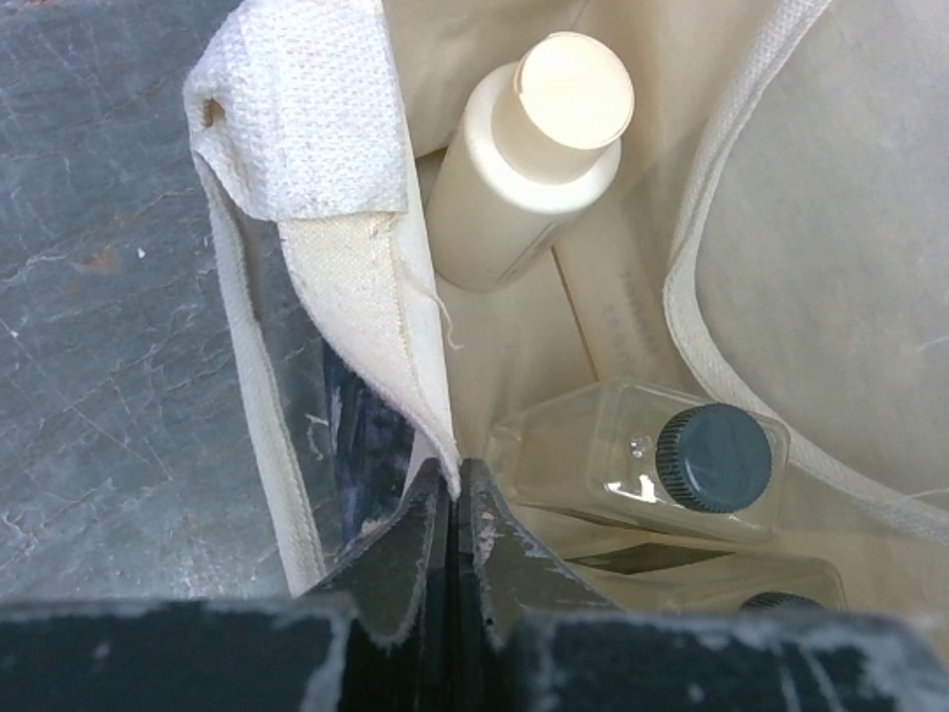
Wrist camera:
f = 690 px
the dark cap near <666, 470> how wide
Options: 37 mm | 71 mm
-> 37 mm
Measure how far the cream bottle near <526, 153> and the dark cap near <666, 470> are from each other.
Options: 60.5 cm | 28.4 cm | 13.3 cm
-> 13.3 cm
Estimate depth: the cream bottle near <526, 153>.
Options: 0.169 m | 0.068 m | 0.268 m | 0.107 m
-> 0.268 m
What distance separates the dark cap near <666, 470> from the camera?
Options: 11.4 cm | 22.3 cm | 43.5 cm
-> 22.3 cm
